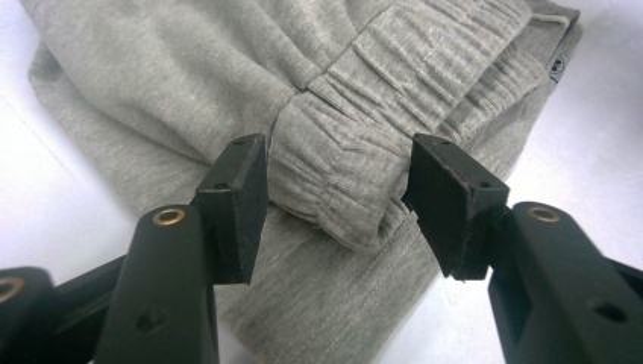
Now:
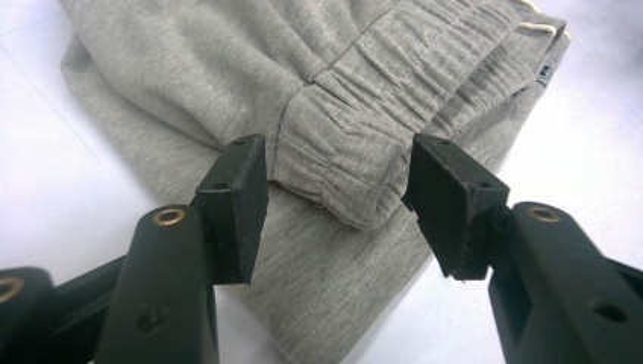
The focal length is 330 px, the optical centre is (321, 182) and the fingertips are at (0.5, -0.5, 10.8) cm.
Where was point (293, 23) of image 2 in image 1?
[282, 22]
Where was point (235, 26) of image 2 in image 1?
[219, 28]
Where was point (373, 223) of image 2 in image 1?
[375, 247]
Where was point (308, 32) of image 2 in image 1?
[300, 33]
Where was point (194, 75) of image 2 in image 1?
[175, 83]
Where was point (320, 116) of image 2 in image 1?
[314, 129]
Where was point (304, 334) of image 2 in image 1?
out of view
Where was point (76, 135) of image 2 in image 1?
[49, 151]
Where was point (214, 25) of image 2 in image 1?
[195, 27]
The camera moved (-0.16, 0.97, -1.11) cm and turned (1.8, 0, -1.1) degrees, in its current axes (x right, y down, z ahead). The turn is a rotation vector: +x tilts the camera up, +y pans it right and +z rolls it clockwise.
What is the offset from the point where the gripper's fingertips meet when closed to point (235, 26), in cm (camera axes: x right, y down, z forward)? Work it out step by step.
Match in image 1: (219, 28)
Lens distortion: small
Corrected for the turn = (219, 28) rotated by (-1.8, 0, 1.1) degrees = (223, 39)
Shift in y = 39 − 26 = 13 px
Pixels from centre = 39 − 182 = -143 px
Depth = (focal length × move down − pixels from centre × move ahead) ÷ shift = (330 × 0.97 − (-143) × (-1.11)) ÷ 13 = (320.1 − 158.73) ÷ 13 = 161.37 ÷ 13 = 12.4 cm
Right of the camera = (x − centre x) × depth ÷ focal length = (235 − 321) × 12.4 ÷ 330 = -3.2 cm
Down from the camera = (y − centre y) × depth ÷ focal length = (26 − 182) × 12.4 ÷ 330 = -5.9 cm
From the fingertips = (right, down, depth) − fingertips = (-3.2, -5.9, 12.4) − (0.5, -0.5, 10.8) = (-3.7, -5.4, 1.6) cm
Is that point where the fingertips would close? no
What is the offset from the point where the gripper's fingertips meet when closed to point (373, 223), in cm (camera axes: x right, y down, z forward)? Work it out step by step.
Match in image 1: (375, 247)
Lens distortion: small
Corrected for the turn = (375, 247) rotated by (-1.8, 0, 1.1) degrees = (374, 259)
Shift in y = 259 − 223 = 36 px
Pixels from centre = 259 − 182 = 77 px
Depth = (focal length × move down − pixels from centre × move ahead) ÷ shift = (330 × 0.97 − 77 × (-1.11)) ÷ 36 = (320.1 − (-85.47)) ÷ 36 = 405.57 ÷ 36 = 11.3 cm
Right of the camera = (x − centre x) × depth ÷ focal length = (373 − 321) × 11.3 ÷ 330 = 1.8 cm
Down from the camera = (y − centre y) × depth ÷ focal length = (223 − 182) × 11.3 ÷ 330 = 1.4 cm
From the fingertips = (right, down, depth) − fingertips = (1.8, 1.4, 11.3) − (0.5, -0.5, 10.8) = (1.3, 1.9, 0.5) cm
Is that point where the fingertips would close? no
